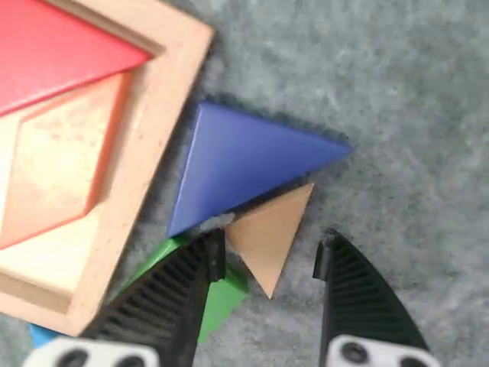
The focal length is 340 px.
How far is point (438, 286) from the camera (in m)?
0.13
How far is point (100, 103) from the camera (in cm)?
9.8
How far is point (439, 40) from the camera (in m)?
0.10
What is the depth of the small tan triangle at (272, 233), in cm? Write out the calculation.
True span ≈ 2.1 cm
Opposite edges: (235, 220), (293, 241)
Span in the image = √((293 - 235)² + (241 - 220)²) = 62 px
Depth = focal length × true span / span in the image = 340 × 2.1 / 62 = 11.5 cm
